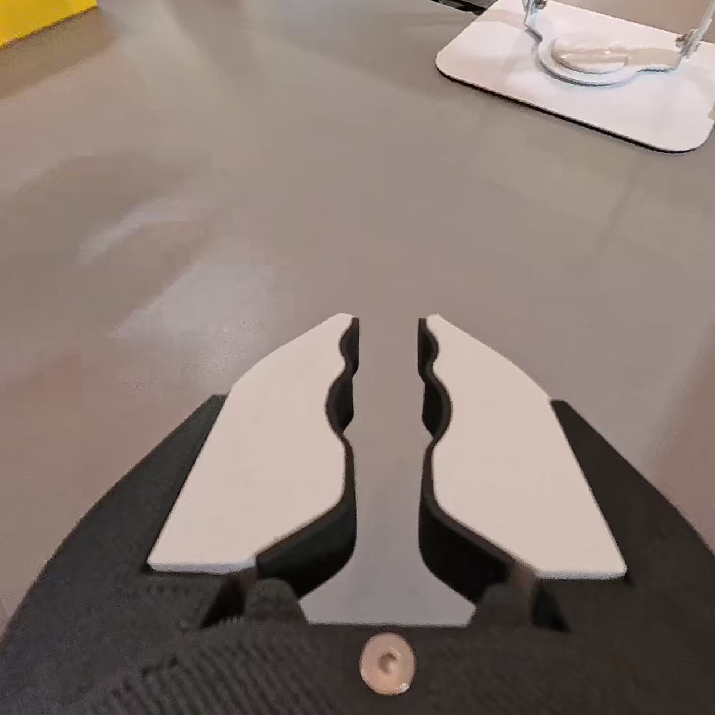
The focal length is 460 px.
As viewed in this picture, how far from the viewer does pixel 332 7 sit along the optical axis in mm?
453

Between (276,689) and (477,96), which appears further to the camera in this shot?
(477,96)

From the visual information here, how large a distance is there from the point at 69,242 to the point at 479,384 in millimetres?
311

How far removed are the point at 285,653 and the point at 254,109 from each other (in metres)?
0.403

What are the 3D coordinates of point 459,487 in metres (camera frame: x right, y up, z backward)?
(0.017, -0.021, -0.076)

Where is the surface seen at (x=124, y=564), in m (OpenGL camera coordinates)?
(-0.032, -0.028, -0.067)

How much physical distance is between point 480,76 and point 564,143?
0.102 metres

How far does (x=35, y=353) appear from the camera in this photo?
270 millimetres

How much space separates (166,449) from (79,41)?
1.708 feet

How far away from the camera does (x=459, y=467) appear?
0.080m

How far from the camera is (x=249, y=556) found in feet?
0.220

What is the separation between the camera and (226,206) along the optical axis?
1.048 ft

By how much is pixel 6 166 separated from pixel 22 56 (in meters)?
0.160

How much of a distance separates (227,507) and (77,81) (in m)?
0.475

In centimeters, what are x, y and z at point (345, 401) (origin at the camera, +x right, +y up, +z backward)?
(-0.2, -1.0, -10.6)

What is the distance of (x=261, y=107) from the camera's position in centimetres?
37.5

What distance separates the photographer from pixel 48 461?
0.780 ft

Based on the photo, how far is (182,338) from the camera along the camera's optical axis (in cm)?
26.8

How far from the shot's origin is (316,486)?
0.253ft
